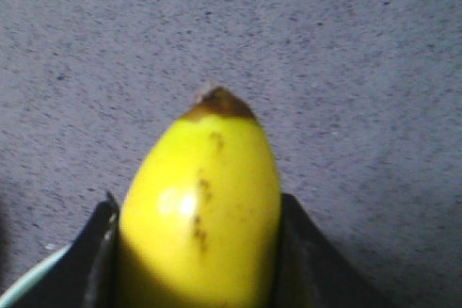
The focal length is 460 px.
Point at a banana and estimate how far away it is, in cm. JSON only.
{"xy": [201, 209], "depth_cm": 8.3}
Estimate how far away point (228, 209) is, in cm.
8.4
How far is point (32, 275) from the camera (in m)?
0.22
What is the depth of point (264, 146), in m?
0.10
